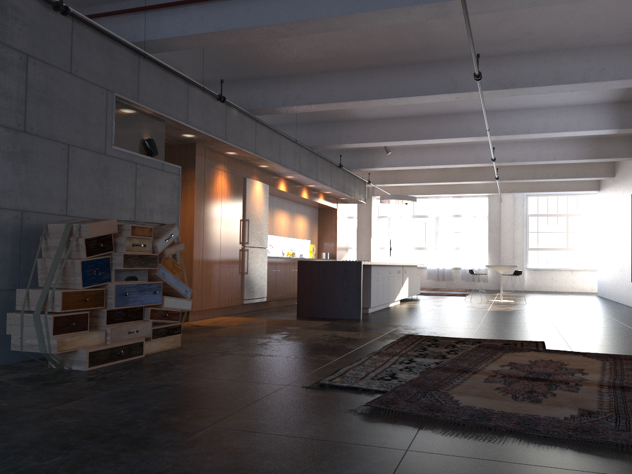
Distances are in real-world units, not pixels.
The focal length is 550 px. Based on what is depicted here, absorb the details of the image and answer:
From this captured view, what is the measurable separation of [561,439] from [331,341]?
3756 mm

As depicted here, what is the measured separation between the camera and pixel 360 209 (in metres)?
20.4

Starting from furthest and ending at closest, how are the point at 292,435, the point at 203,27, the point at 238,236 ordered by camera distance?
the point at 238,236
the point at 203,27
the point at 292,435

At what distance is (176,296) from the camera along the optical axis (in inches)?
235

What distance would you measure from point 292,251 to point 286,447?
11.4m

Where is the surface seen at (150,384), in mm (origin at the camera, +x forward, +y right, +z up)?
(3991, -1375, -992)

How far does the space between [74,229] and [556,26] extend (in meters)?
6.12

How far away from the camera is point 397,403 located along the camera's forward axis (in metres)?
3.42

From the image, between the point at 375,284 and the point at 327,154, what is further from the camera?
the point at 327,154

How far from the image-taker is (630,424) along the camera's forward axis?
10.0 feet

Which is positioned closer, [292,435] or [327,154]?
[292,435]

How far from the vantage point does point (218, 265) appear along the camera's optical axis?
8.99 m

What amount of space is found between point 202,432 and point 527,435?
1720 millimetres

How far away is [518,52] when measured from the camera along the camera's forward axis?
781 cm

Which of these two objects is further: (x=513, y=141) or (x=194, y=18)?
(x=513, y=141)

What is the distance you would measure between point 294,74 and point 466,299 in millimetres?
8478

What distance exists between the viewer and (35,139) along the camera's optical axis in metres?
4.95

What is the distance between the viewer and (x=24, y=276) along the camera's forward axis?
4.85 meters

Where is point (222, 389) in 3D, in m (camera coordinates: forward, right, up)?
(3.87, -0.83, -1.00)

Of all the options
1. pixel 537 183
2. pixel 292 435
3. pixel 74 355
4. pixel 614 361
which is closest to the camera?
pixel 292 435

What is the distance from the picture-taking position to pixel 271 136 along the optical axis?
9778 mm

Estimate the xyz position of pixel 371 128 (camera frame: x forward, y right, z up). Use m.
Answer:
(11.48, 0.68, 2.54)

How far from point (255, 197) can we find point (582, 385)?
23.7 feet
